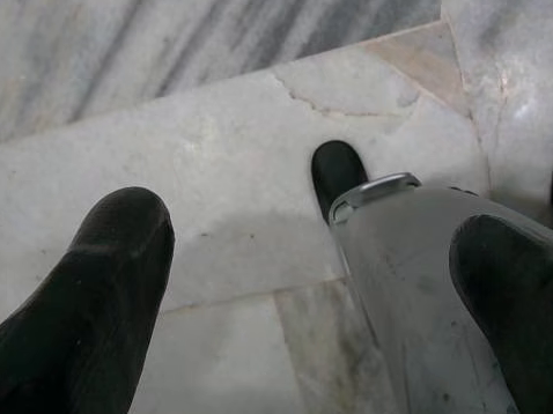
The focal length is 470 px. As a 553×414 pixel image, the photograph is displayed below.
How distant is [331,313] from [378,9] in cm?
39.0

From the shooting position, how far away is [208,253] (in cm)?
62.8

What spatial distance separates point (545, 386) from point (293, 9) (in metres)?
0.58

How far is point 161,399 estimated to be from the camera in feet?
2.18

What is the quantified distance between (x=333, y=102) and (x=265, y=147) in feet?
0.34

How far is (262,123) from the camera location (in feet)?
1.97

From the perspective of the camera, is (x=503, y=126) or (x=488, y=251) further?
(x=503, y=126)

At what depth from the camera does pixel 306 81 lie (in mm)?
587

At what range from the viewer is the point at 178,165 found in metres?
0.62

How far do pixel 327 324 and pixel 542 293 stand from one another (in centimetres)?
57.0

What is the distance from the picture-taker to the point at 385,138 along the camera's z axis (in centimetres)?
58.5

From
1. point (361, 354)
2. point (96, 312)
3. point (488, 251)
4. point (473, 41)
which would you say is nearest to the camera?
point (96, 312)

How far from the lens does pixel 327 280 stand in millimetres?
616

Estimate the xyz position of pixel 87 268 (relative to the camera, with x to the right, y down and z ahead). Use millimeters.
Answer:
(-28, 9, 71)

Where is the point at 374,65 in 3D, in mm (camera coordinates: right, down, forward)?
(121, -174, 576)

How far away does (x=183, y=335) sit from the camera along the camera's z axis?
2.125ft

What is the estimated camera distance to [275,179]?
0.61 meters

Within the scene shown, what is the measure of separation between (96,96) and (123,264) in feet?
1.99

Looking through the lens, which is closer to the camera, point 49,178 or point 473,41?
point 473,41

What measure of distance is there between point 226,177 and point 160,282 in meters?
0.52

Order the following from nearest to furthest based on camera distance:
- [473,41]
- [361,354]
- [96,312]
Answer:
[96,312] < [473,41] < [361,354]

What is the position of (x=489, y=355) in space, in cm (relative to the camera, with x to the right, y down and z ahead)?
(4.4, 3.1, 9.5)

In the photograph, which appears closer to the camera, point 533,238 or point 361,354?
point 533,238
